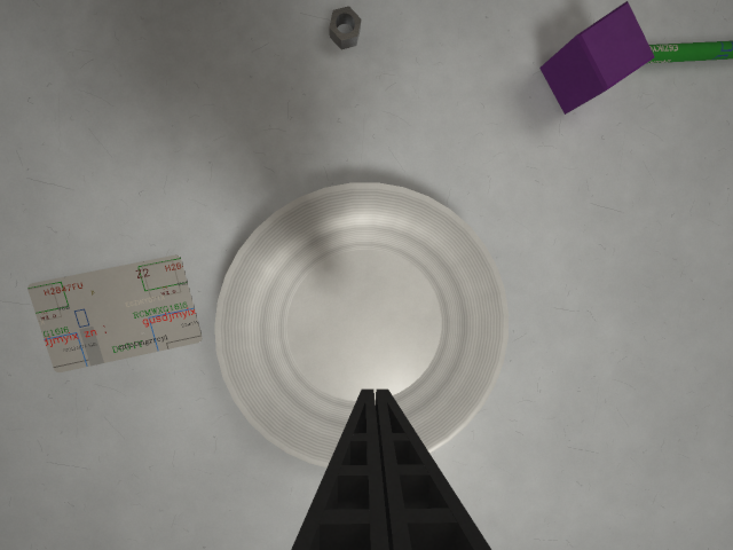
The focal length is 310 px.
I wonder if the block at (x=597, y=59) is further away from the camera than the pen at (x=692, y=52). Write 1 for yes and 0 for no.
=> 0
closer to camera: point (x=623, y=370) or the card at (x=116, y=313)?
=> the card at (x=116, y=313)
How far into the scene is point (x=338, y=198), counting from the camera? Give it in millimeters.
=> approximately 173 millimeters
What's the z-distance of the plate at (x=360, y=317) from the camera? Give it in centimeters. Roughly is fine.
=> approximately 19 centimeters
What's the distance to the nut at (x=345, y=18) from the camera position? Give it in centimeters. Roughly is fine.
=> approximately 18 centimeters
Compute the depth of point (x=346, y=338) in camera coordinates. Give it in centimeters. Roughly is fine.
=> approximately 19 centimeters
